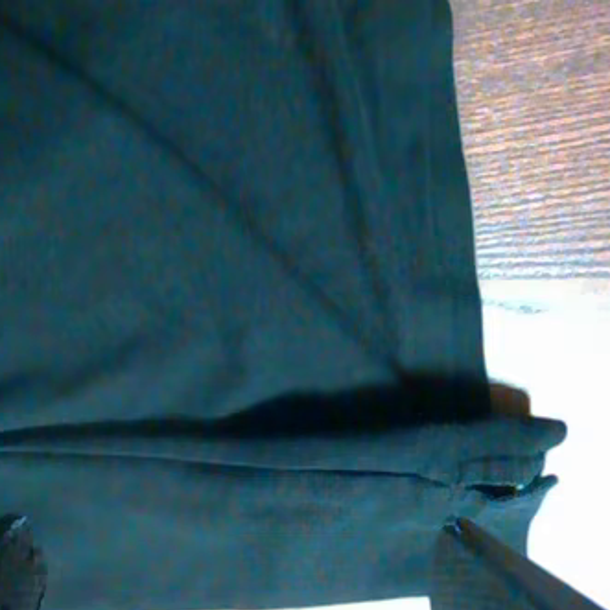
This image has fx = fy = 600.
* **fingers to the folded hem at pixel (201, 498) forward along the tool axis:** 4.9 in
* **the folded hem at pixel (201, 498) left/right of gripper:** left
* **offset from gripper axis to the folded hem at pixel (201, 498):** left by 0.6 in / down by 3.7 in
